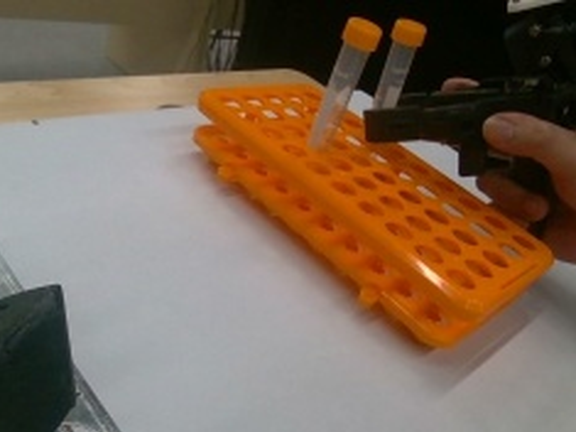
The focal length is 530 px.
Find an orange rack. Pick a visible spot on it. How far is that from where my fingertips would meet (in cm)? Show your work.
Where the fingertips would meet: at (324, 303), depth: about 11.2 cm
Orange rack: at (437, 256), depth: about 30.2 cm
Forward = object depth - fingertip depth = 30.2 - 11.2 = 19.0 cm
Right of the fingertips: about 8.1 cm
Down from the fingertips: about -2.3 cm
Total distance = sqrt(forward^2 + right^2 + down^2) = sqrt(19.0^2 + 8.1^2 + (-2.3)^2) = 20.8 cm
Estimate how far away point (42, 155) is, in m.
0.34
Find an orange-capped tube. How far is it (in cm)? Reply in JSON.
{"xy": [361, 33], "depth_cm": 30.1}
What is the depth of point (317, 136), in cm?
34.8
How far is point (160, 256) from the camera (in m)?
0.30
